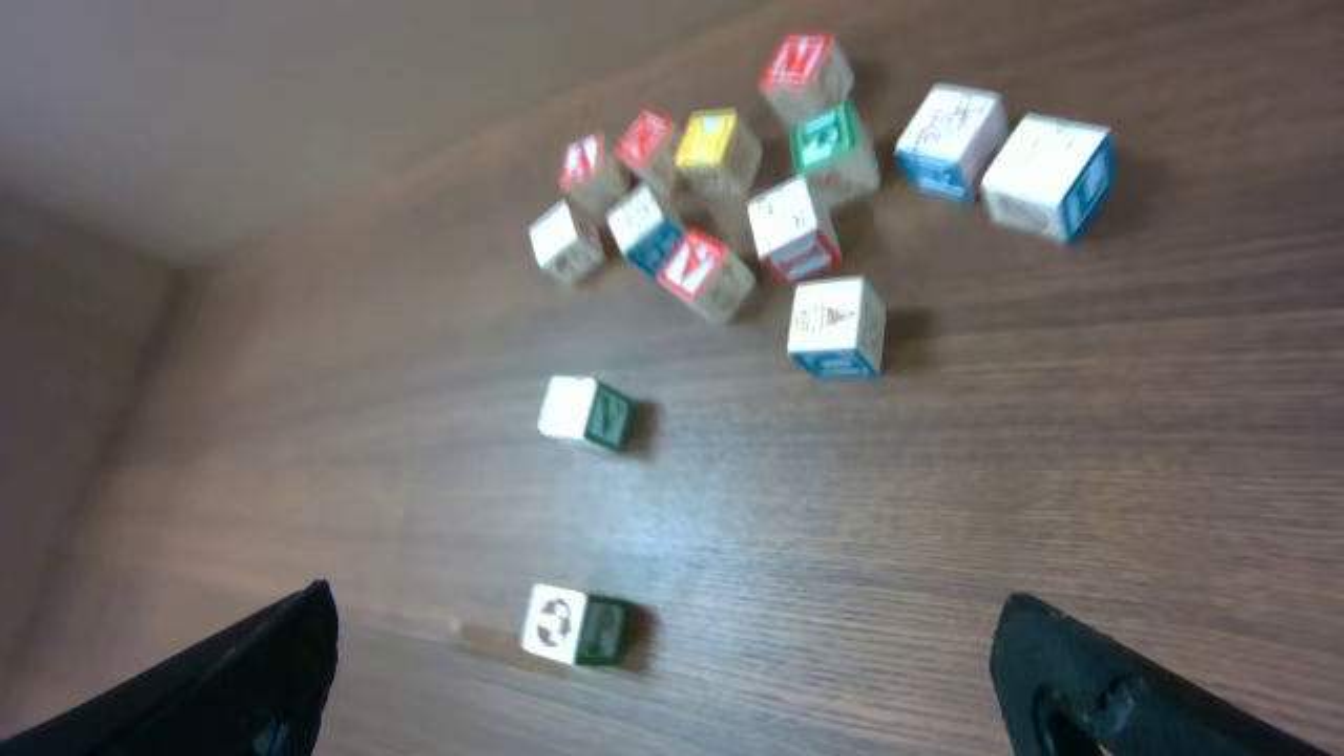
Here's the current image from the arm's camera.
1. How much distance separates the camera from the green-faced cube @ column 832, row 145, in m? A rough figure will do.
Maybe 0.30 metres.
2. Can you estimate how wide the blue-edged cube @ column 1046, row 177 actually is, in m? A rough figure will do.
0.04 metres, roughly.
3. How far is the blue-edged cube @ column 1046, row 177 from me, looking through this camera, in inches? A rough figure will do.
The camera is 10 inches from the blue-edged cube @ column 1046, row 177.
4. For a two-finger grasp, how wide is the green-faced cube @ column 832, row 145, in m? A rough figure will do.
Close to 0.03 metres.
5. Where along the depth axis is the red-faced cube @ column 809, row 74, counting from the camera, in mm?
Maybe 326 millimetres.
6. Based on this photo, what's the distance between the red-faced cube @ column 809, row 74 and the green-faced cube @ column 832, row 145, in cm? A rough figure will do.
Looks like 5 centimetres.
